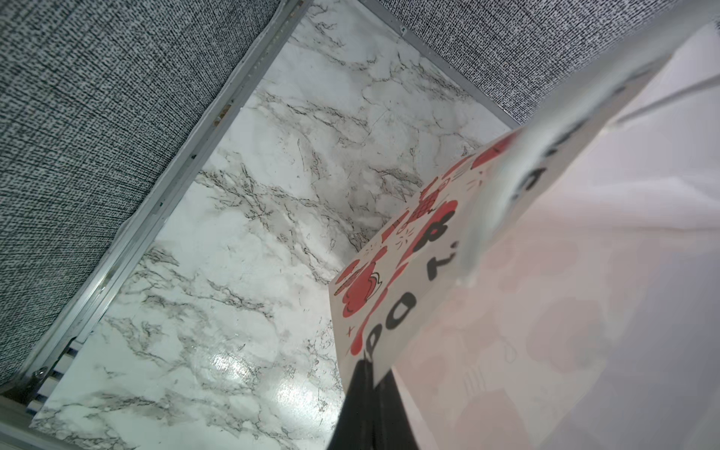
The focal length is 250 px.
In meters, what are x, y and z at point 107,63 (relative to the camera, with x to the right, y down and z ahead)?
(-0.244, -0.147, 0.236)

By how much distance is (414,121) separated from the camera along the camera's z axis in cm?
41.2

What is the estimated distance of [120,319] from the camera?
1.031 ft

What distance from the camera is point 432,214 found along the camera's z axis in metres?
0.153

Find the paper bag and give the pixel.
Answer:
[413, 272]

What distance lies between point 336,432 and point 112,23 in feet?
1.141

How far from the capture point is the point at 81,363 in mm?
304

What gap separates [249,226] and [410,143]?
274mm

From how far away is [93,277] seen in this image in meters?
0.335

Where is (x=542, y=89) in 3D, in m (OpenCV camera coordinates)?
(0.294, -0.221, 0.423)

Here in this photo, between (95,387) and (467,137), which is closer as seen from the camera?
(95,387)

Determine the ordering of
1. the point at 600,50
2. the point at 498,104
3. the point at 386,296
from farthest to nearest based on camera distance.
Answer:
the point at 498,104 > the point at 600,50 > the point at 386,296

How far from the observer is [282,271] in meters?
0.360

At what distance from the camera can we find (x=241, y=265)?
1.143ft

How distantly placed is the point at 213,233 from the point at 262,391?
0.710 feet

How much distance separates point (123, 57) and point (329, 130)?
0.226 m

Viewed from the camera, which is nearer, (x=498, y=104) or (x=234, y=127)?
(x=234, y=127)

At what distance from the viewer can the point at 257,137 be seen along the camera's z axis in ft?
1.169
